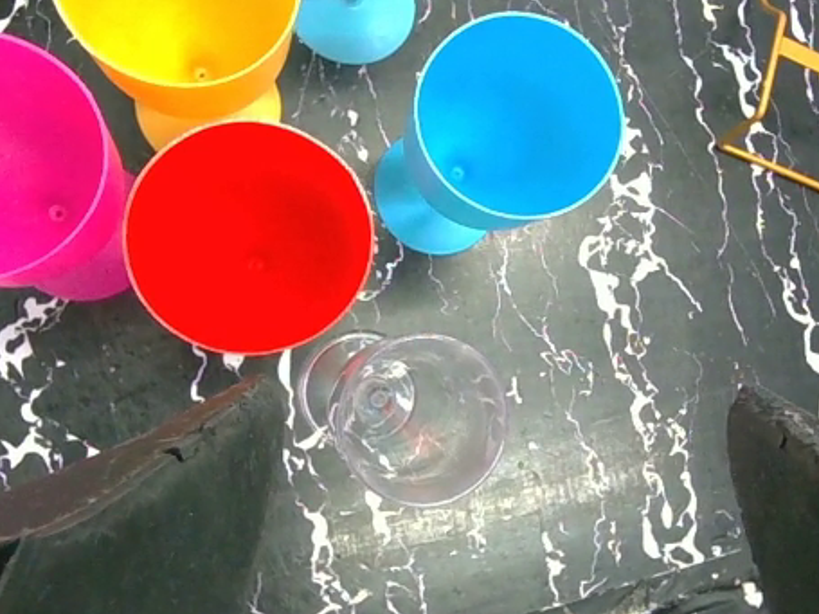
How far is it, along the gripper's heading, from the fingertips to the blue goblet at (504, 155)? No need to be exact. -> Roughly 23 centimeters ahead of the tips.
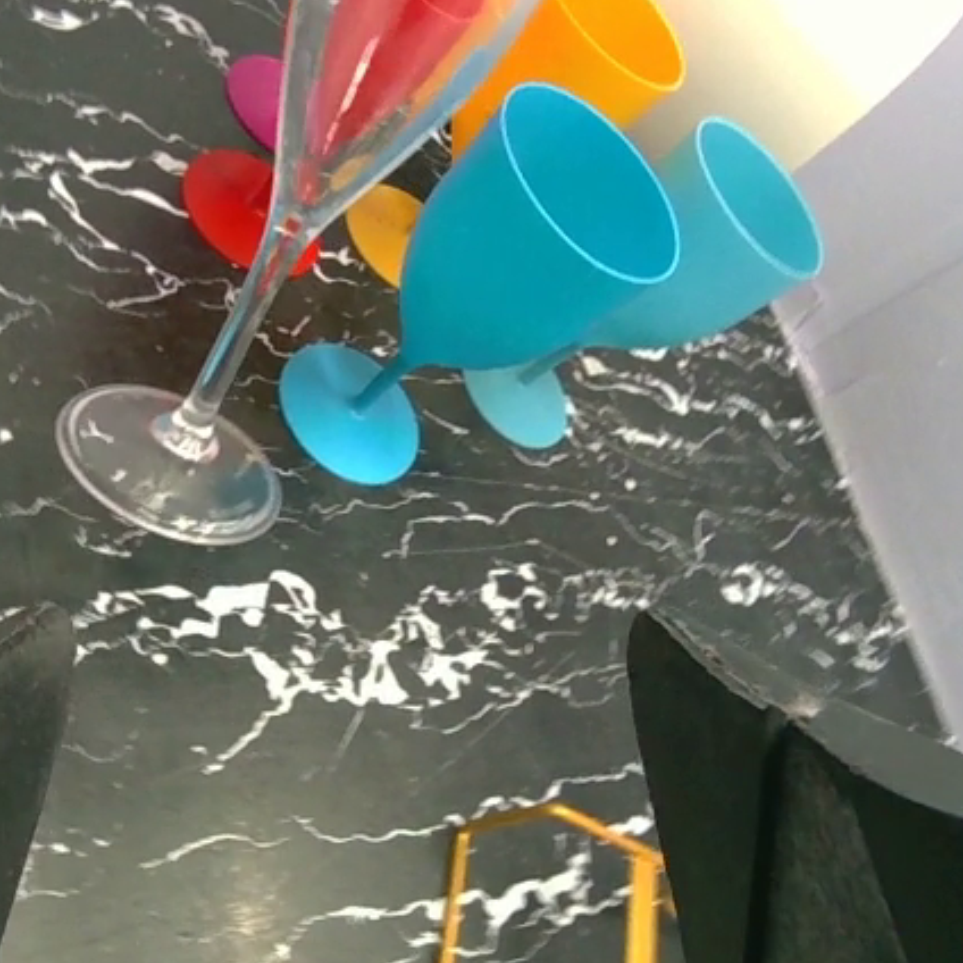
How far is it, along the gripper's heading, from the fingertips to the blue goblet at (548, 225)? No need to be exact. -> Roughly 19 centimeters ahead of the tips.
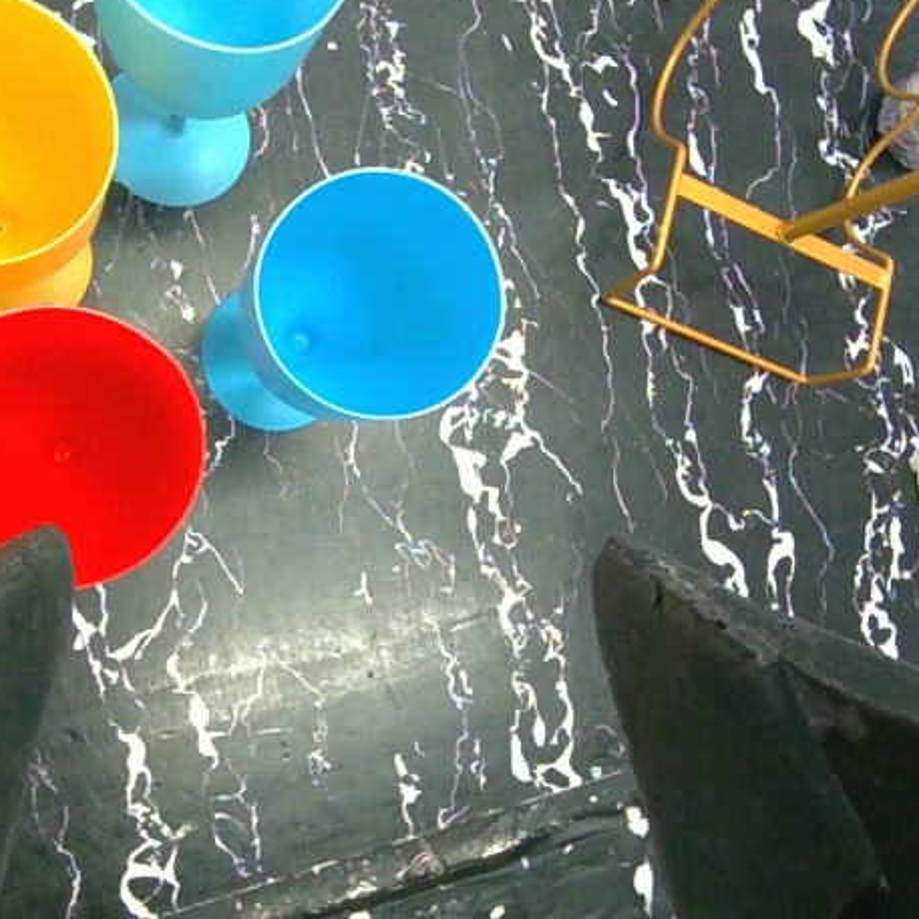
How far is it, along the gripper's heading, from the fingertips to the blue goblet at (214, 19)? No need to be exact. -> Roughly 27 centimeters ahead of the tips.
